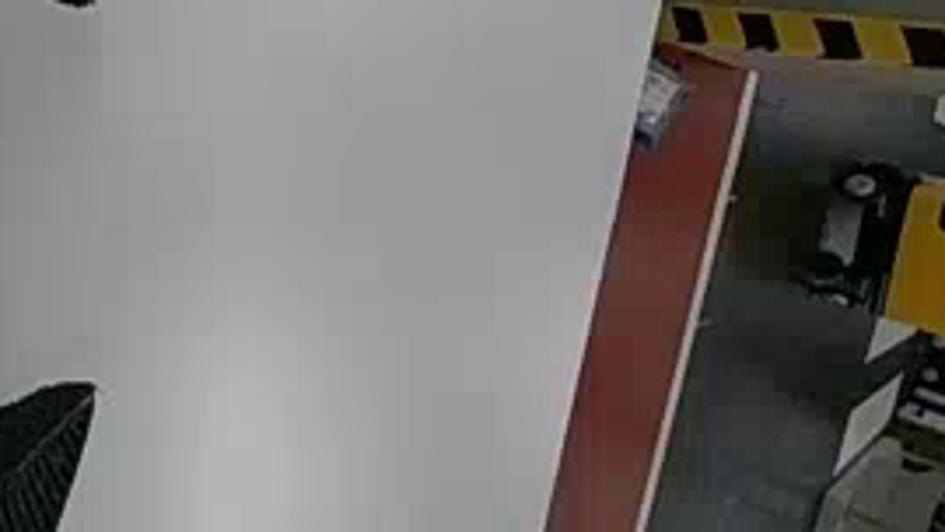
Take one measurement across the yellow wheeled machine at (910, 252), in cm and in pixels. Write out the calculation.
Actual span ≈ 71.4 cm
Endpoints: (890, 316), (935, 180)
Span in pixels = √((935 − 890)² + (316 − 180)²) = 143 px
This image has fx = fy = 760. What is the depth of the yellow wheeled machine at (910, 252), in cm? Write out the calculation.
Distance from the camera = focal length × actual span ÷ span in pixels = 760 × 71.4 ÷ 143 = 379.5 cm
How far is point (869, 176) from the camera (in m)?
3.956
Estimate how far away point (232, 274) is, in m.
0.322
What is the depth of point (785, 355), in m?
3.975
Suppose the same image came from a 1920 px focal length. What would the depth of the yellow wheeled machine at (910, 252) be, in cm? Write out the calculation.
Distance from the camera = focal length × actual span ÷ span in pixels = 1920 × 71.4 ÷ 143 = 958.7 cm
